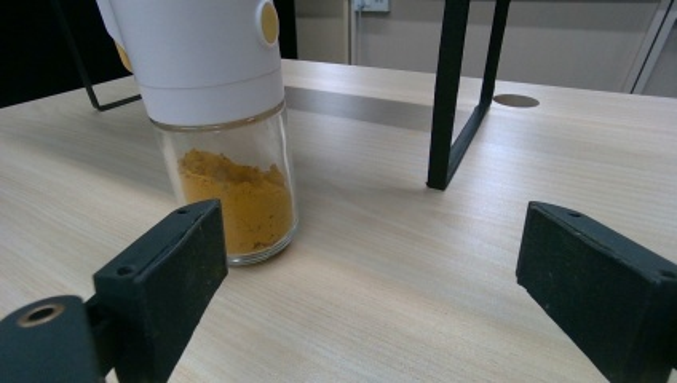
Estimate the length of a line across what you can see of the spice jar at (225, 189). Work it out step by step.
Actual size ≈ 6.0 cm
Opposite edges: (178, 197), (290, 179)
Apparent size = √((290 − 178)² + (197 − 179)²) = 113 px
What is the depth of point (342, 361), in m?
0.150
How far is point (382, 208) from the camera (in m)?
0.247
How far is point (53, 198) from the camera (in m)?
0.263
